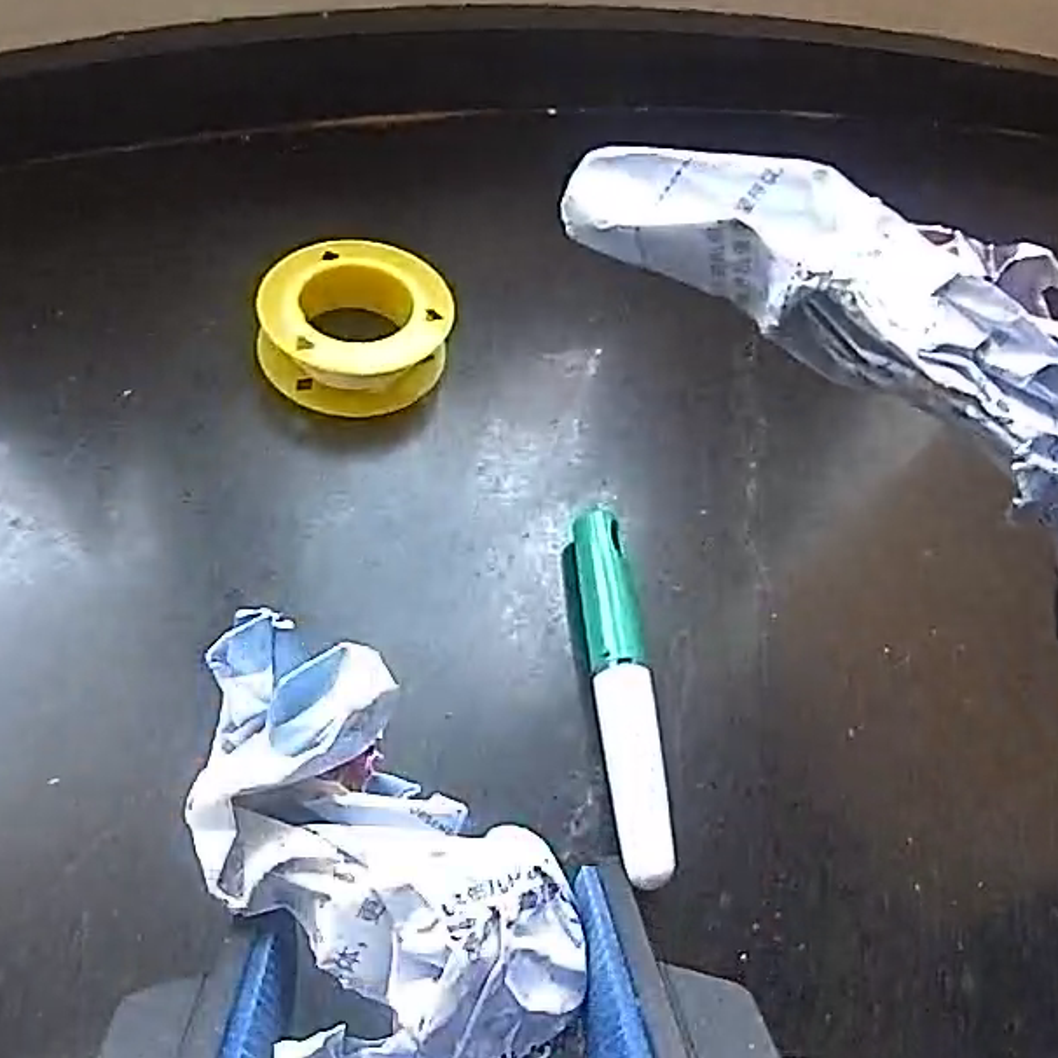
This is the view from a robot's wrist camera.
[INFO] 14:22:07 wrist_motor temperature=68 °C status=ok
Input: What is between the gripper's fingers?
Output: A crumpled, printed white wrapper is between the gripper's fingers.
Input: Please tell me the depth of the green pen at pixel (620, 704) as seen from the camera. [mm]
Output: About 247 mm
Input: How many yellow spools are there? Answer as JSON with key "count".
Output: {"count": 1}
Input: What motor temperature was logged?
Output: The logged wrist motor temperature was 68 °C.
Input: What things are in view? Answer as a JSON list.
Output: ["yellow spool", "green and white marker", "crumpled printed wrapper", "crumpled printed wrapper", "gripper fingers", "dark surface"]
